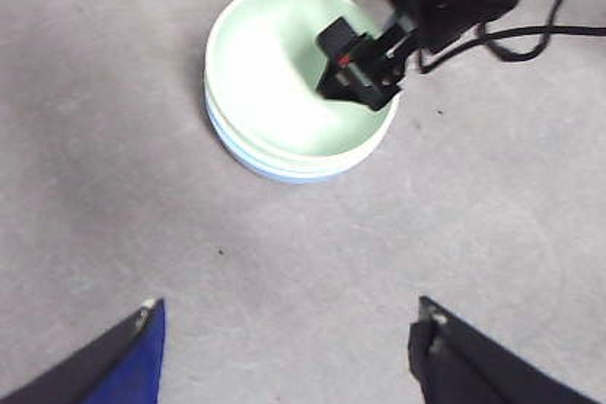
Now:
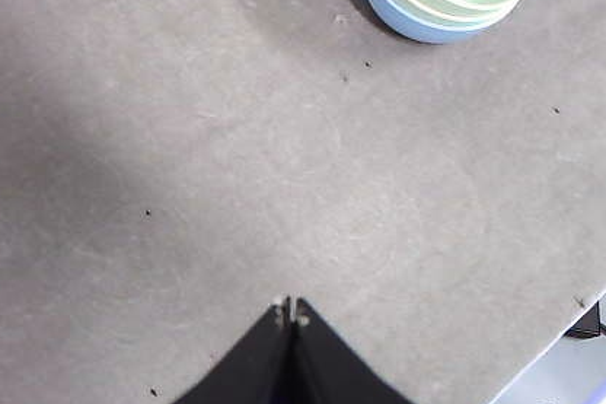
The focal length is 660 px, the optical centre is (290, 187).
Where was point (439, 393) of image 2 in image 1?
out of view
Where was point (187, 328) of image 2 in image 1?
[255, 369]
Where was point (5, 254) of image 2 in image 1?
[85, 286]
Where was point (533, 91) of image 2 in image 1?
out of view
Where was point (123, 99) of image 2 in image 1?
[201, 141]
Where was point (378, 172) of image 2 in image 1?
[449, 220]
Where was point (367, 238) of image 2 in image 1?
[437, 286]
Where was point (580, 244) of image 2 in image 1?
out of view
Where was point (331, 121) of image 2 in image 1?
[402, 168]
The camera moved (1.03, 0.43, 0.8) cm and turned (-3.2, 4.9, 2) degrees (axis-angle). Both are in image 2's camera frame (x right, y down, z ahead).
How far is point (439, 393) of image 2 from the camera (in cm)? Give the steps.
In image 1: out of view, so can't triangulate
Depth by eye ≈ 46.0 cm
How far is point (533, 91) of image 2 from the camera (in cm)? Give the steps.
In image 1: out of view, so can't triangulate
Depth by eye ≈ 56.1 cm
